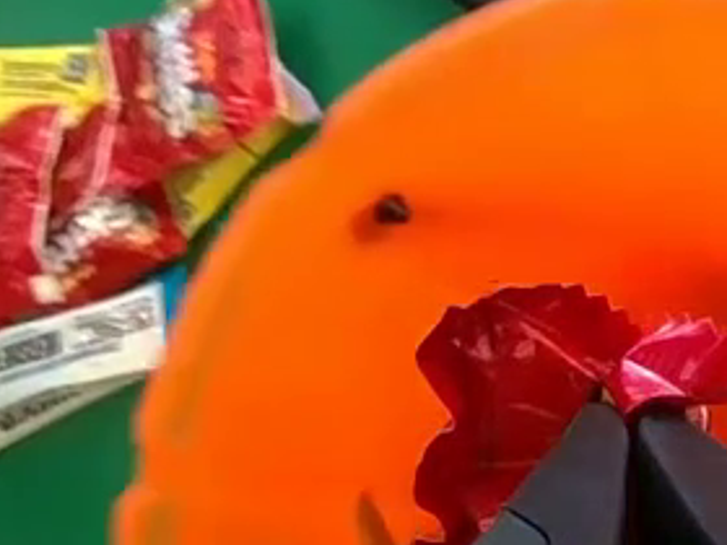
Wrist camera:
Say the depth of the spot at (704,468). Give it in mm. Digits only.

76

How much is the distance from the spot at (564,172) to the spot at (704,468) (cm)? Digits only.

11.0

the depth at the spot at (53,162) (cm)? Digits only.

33.4

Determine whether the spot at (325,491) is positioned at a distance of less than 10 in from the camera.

yes

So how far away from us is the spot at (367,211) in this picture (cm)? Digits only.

16.4

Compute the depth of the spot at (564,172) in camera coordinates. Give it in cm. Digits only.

17.7

